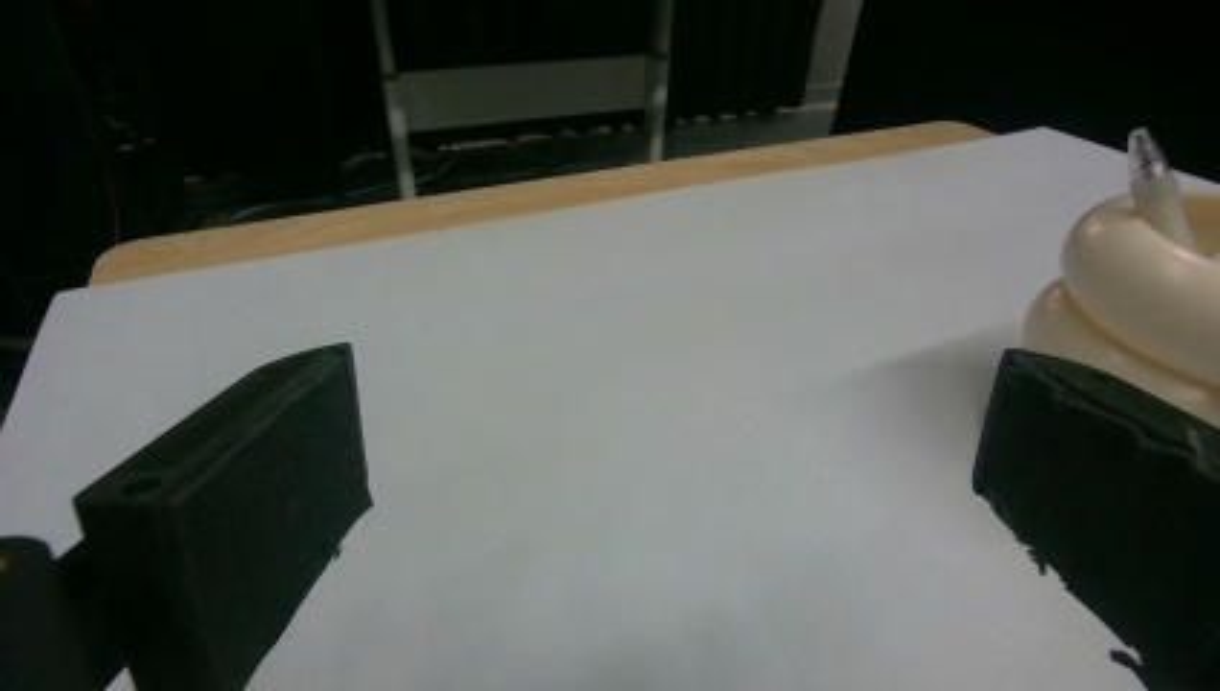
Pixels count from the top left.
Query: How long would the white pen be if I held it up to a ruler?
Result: 3.6 centimeters
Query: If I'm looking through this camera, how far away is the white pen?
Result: 20.1 centimeters
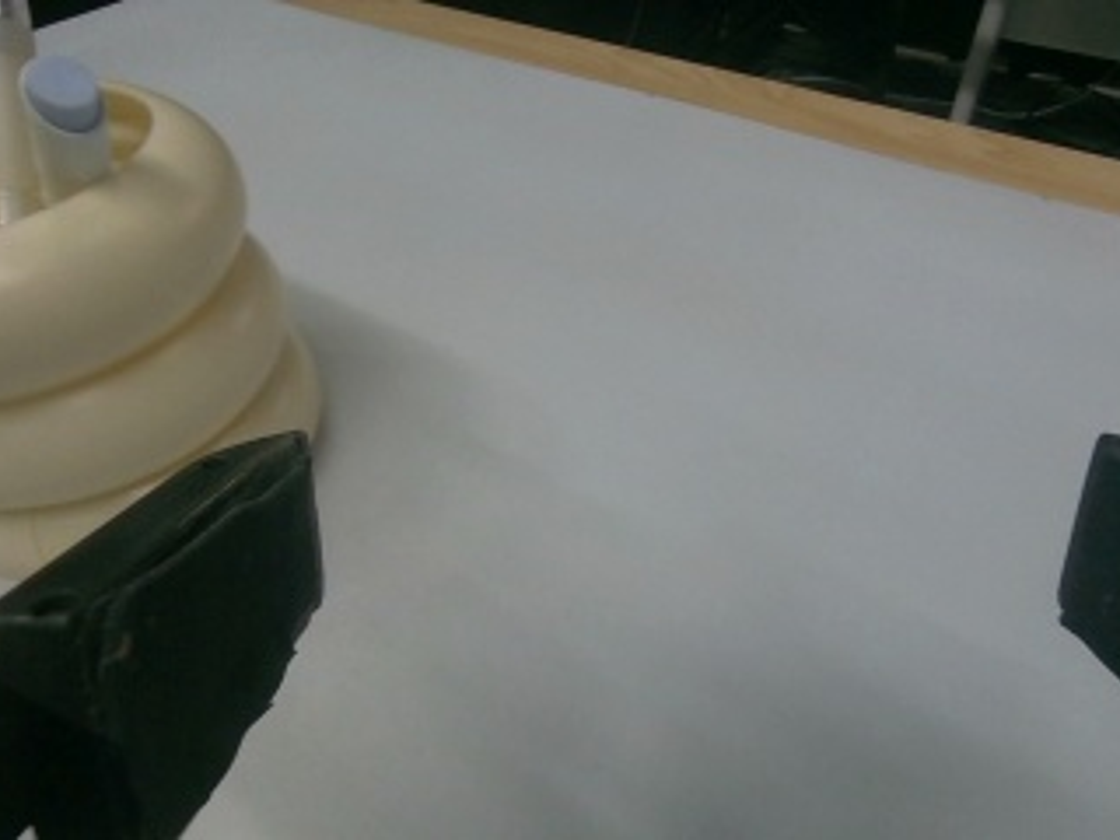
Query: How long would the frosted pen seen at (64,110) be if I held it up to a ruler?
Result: 2.5 centimeters
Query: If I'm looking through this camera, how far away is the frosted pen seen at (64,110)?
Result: 13.4 centimeters
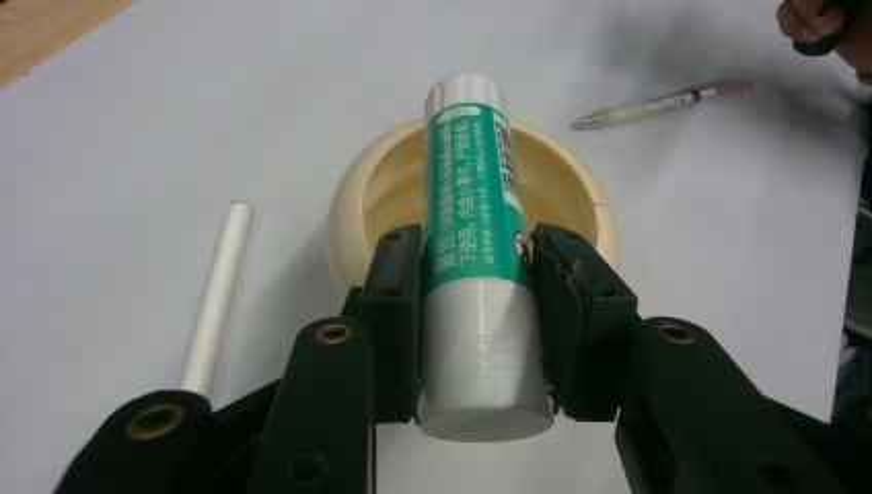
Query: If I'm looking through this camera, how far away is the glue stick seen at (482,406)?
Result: 8.0 centimeters
